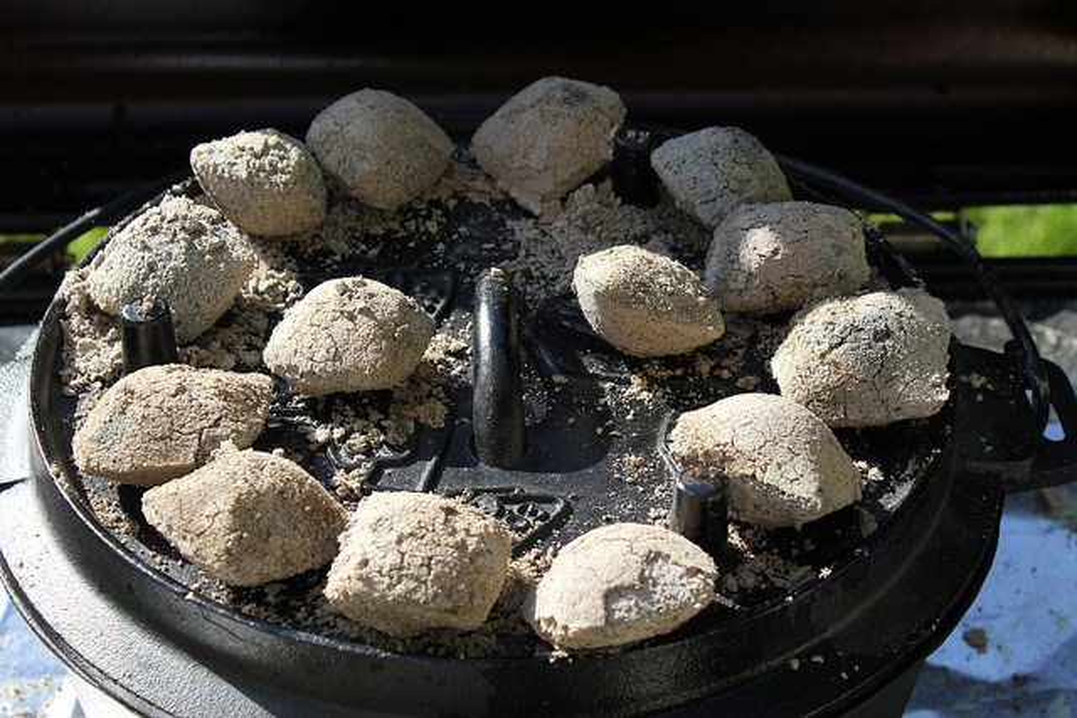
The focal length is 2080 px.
<question>How much distance separates the camera from the ash-covered charcoal briquette at (248, 518), in centimeters? Reply in plain English.</question>
<answer>In camera coordinates, the ash-covered charcoal briquette at (248, 518) has a depth of 49.6 cm.</answer>
<question>is the point at (583, 464) more distant from the lens than the curved wire bail handle</question>
<answer>No</answer>
<question>Tell me which of the point at (265, 592) and the point at (1047, 508) is more distant from the lens. Reply in plain English.</question>
<answer>Looking at the point at (265, 592) and the point at (1047, 508), the one further back is the point at (1047, 508).</answer>
<question>Estimate how far from the lens the point at (766, 607) is. I need it in centimeters. Reply in plain English.</question>
<answer>The point at (766, 607) sits 49.6 cm from the camera.</answer>
<question>Distance, the curved wire bail handle at (960, 246) to the point at (1047, 508), in centimeters? Reply in plain English.</question>
<answer>Taking depth into account, the curved wire bail handle at (960, 246) and the point at (1047, 508) are 15.2 cm apart.</answer>
<question>How far is the point at (265, 592) to the ash-covered charcoal briquette at (248, 518), in centimeters? Reply in plain English.</question>
<answer>The segment joining the point at (265, 592) and the ash-covered charcoal briquette at (248, 518) has a length of 2.0 cm.</answer>
